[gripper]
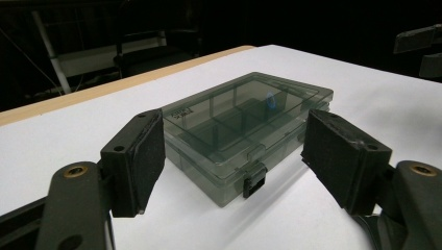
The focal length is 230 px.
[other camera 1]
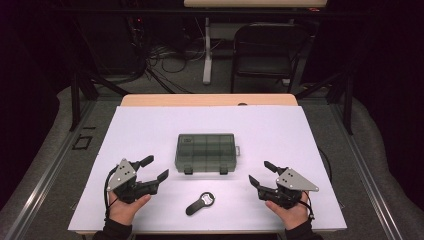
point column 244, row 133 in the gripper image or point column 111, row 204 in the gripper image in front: point column 111, row 204 in the gripper image
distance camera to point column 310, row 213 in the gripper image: 20.8cm
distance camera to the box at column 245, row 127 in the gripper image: 29.7cm
